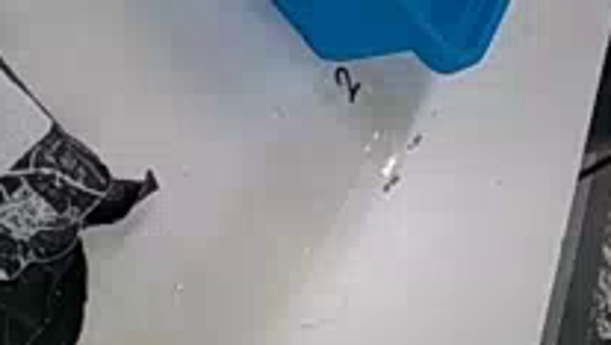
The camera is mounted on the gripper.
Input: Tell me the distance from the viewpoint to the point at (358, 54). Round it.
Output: 0.32 m
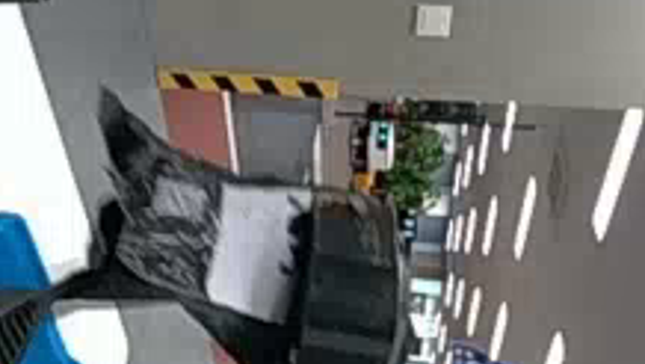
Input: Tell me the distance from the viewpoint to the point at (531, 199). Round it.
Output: 6.46 m
